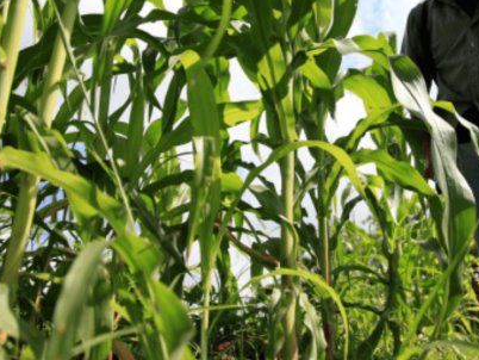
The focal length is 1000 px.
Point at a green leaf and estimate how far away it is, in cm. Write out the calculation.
Location: (440, 159)
Opposite edges: (404, 56), (459, 295)
Span in pixels = sqrt((459 - 404)^2 + (295 - 56)^2) = 245 px
Physical span ≈ 48.3 cm
Depth = focal length * physical span / span in pixels = 1000 * 48.3 / 245 = 197.1 cm
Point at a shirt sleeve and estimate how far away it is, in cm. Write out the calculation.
Location: (418, 43)
Opposite edges: (412, 8), (428, 88)
Span in pixels = sqrt((428 - 412)^2 + (88 - 8)^2) = 82 px
Physical span ≈ 26.6 cm
Depth = focal length * physical span / span in pixels = 1000 * 26.6 / 82 = 324.4 cm
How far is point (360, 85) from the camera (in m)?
2.366
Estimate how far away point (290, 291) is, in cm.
217.1
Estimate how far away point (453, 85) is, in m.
3.183
